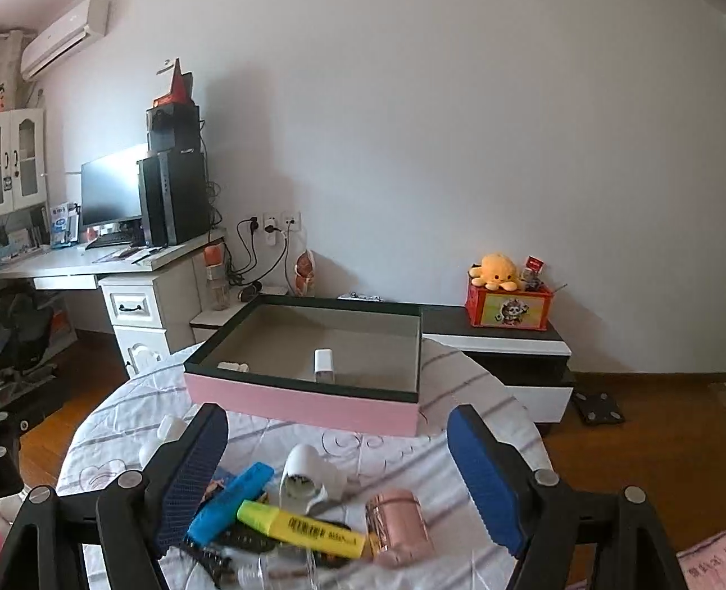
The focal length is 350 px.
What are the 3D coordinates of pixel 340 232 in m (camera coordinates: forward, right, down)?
(1.438, -0.093, -0.260)

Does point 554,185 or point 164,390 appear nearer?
point 164,390

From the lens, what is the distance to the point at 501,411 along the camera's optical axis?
0.379 m

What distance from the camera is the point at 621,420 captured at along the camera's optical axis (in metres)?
1.224

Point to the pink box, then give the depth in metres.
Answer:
(305,403), 0.353 metres

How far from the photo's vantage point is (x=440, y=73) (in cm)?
117.4

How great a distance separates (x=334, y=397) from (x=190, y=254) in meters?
1.127

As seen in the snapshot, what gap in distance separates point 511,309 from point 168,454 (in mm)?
1327

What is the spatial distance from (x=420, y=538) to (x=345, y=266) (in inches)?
52.11

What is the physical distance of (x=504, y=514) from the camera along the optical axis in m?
0.066

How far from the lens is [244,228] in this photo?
1.461 metres

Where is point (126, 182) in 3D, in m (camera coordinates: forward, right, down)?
(1.286, -1.085, -0.550)

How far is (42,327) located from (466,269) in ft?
7.025

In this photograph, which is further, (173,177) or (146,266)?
(173,177)

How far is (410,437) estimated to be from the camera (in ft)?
1.133

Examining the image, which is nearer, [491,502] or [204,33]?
[491,502]

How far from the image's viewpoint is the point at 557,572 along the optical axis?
0.137 ft

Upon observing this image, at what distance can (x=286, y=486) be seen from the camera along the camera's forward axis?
0.257 metres
